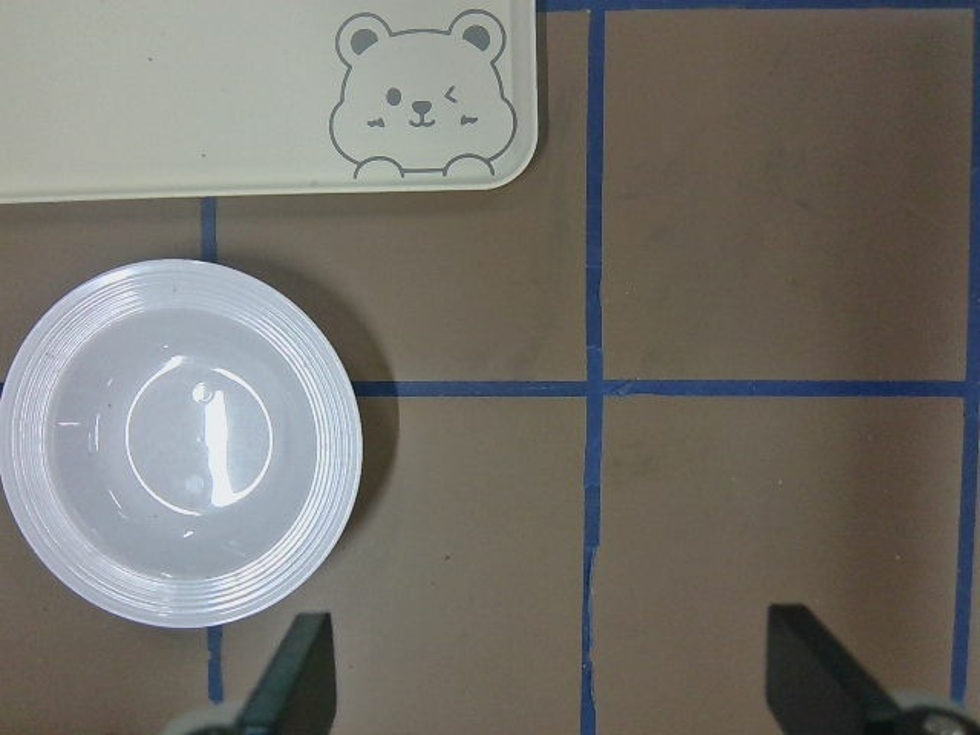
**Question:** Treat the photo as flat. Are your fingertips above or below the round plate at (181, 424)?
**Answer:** Below.

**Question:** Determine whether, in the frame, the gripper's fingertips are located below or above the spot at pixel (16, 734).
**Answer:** Above.

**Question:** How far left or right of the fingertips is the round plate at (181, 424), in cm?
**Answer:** 21.0 centimeters to the left.

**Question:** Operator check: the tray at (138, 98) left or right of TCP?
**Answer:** Left.

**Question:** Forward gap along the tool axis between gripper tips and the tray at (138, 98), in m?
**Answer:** About 0.299 meters.

